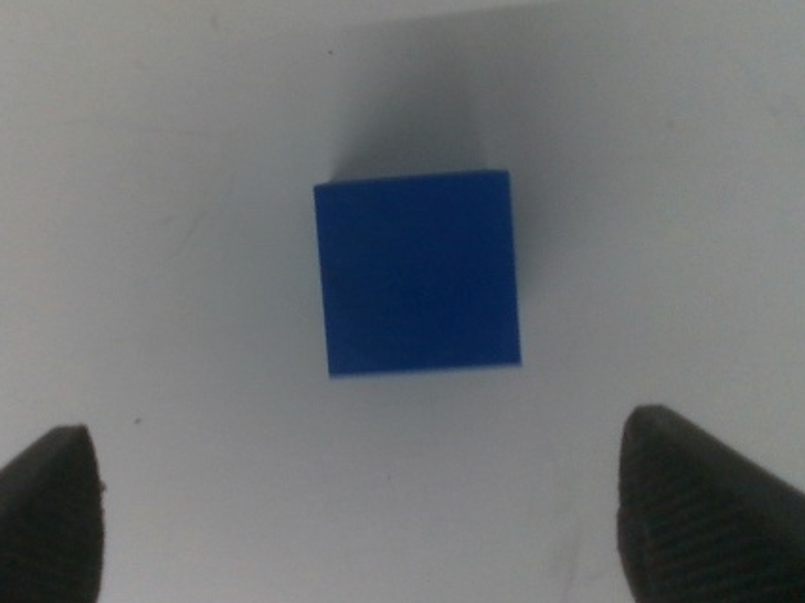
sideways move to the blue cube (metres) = right 0.015
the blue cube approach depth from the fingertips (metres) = 0.085
